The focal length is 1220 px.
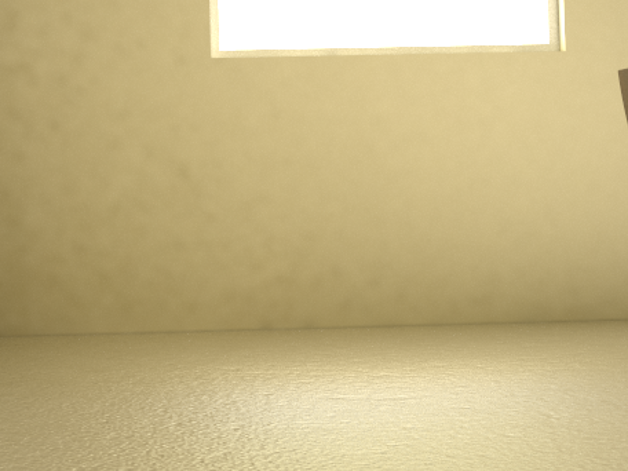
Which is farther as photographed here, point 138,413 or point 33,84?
point 33,84

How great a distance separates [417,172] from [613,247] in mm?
1190

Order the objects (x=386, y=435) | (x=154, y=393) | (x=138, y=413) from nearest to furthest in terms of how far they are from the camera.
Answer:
(x=386, y=435) < (x=138, y=413) < (x=154, y=393)

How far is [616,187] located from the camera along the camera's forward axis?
7.18 metres

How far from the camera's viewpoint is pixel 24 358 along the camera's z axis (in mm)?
5895

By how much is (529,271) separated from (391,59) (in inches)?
56.2

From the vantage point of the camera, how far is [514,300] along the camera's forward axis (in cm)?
712

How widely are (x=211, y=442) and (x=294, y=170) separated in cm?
308

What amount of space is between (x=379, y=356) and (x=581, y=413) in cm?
155

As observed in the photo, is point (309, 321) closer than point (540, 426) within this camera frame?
No

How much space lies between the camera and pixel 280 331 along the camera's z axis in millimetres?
6872

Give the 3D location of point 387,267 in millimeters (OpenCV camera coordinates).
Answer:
(407, 177, 7009)

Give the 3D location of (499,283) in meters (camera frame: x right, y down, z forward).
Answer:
(1.03, 0.26, 7.10)

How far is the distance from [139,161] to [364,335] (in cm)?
155

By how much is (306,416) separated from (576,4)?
143 inches

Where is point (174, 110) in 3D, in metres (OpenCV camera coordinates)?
(-0.78, -0.70, 6.79)

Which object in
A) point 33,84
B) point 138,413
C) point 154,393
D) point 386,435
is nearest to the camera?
point 386,435

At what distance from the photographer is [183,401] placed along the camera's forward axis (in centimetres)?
475

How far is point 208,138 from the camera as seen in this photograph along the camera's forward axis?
683 cm

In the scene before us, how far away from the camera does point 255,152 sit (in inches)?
271

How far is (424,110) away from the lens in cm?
700

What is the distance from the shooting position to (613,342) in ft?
20.7
